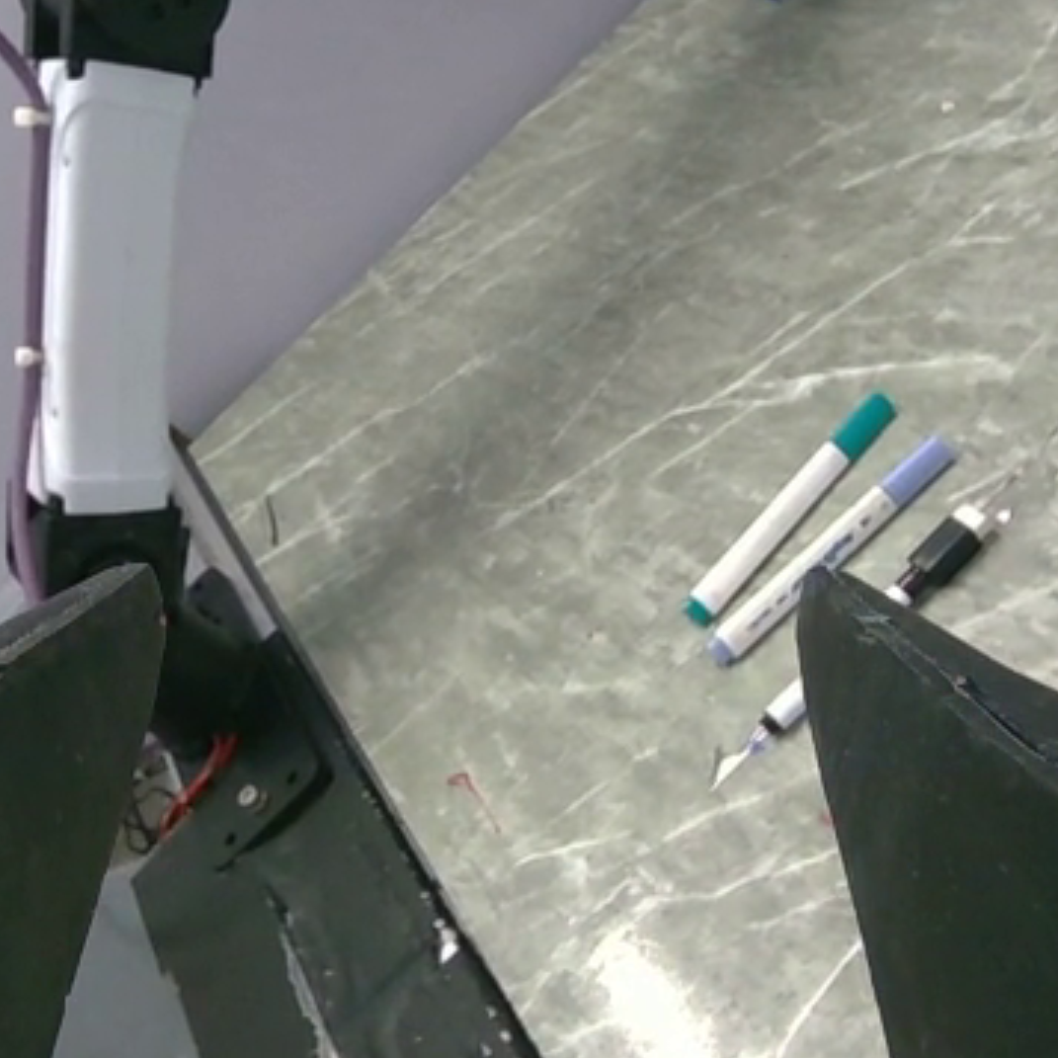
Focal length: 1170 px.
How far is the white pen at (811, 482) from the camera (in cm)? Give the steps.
True size ≈ 12.2 cm
Edges: (691, 617), (887, 399)
Size in pixels = √((887 - 691)² + (617 - 399)²) = 293 px
Distance = focal length · true size / size in pixels = 1170 · 12.2 / 293 = 48.7 cm
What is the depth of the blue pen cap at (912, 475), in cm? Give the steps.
True size ≈ 3.2 cm
Edges: (889, 497), (948, 443)
Size in pixels = √((948 - 889)² + (497 - 443)²) = 80 px
Distance = focal length · true size / size in pixels = 1170 · 3.2 / 80 = 46.8 cm
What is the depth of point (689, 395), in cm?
56.5
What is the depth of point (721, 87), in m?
0.71
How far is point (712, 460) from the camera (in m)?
0.53
